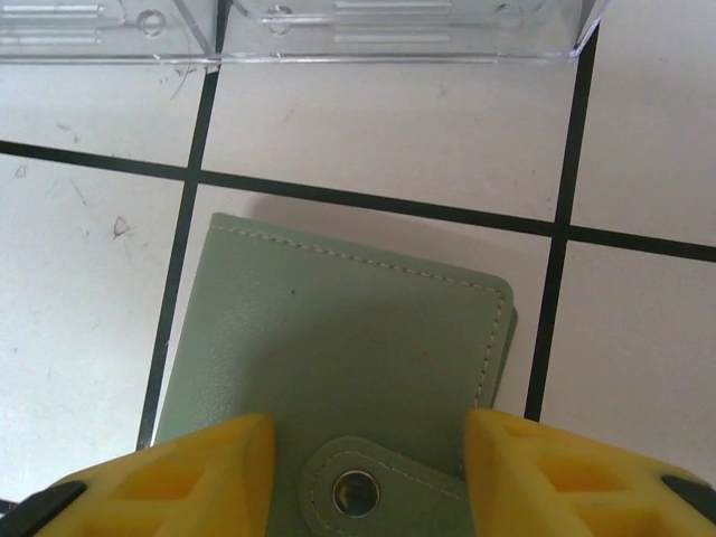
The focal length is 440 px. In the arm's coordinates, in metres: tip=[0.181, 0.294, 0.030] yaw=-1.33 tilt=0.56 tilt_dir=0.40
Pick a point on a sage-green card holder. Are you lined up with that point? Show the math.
Sage-green card holder: pixel (337, 337)
Where the gripper would land: (367, 436)
Error right in the picture ≈ -0.006 m
Error up in the picture ≈ 0.021 m
Picture right, in the arm's axes = (cos(yaw), sin(yaw)) = (cos(-1.33), sin(-1.33)) = (0.238, -0.971)
Picture up, in the arm's axes = (-sin(yaw), cos(yaw)) = (0.971, 0.238)
Move = error right × picture right + error up × picture up = -0.006 × (0.238, -0.971) + 0.021 × (0.971, 0.238) = (0.019, 0.011) m
Target = tip + move = (0.181, 0.294) + (0.019, 0.011) = (0.200, 0.305) m
Length of the move = √(0.019² + 0.011²) = 0.022 m
Lined up (within 0.02 m)? 0.022 ≥ 0.02, so no
